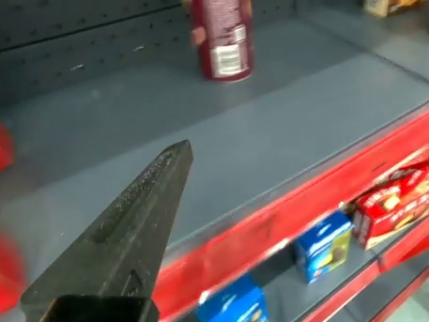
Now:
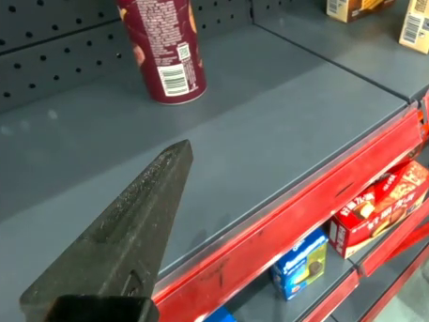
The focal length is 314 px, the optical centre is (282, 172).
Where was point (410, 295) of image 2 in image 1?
[427, 297]
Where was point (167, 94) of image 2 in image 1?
[221, 72]
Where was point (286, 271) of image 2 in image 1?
[311, 253]
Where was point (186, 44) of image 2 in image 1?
[243, 26]
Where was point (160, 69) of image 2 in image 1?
[217, 48]
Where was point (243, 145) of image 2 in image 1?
[288, 121]
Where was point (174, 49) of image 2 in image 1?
[232, 30]
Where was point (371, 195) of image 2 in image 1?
[397, 188]
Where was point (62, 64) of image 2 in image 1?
[127, 43]
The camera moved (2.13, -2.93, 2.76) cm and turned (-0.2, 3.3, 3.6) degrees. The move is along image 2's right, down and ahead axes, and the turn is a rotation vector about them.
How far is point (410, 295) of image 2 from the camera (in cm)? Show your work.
In image 1: (427, 297)
Lens distortion: small
With the camera's turn undone = (427, 297) rotated by (0.2, -3.3, -3.6) degrees = (413, 284)
Parallax in y = 284 - 295 = -11 px
Pixels from centre = 284 - 172 = 112 px
Depth = (focal length * move down - pixels from centre * move ahead) / parallax = (314 * (-2.93) - 112 * 2.76) / (-11) = (-920.02 - 309.12) / (-11) = -1229.14 / (-11) = 111.7 cm
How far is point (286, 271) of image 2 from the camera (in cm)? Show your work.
In image 1: (311, 253)
Lens distortion: small
With the camera's turn undone = (311, 253) rotated by (0.2, -3.3, -3.6) degrees = (298, 250)
Parallax in y = 250 - 271 = -21 px
Pixels from centre = 250 - 172 = 78 px
Depth = (focal length * move down - pixels from centre * move ahead) / parallax = (314 * (-2.93) - 78 * 2.76) / (-21) = (-920.02 - 215.28) / (-21) = -1135.3 / (-21) = 54.1 cm
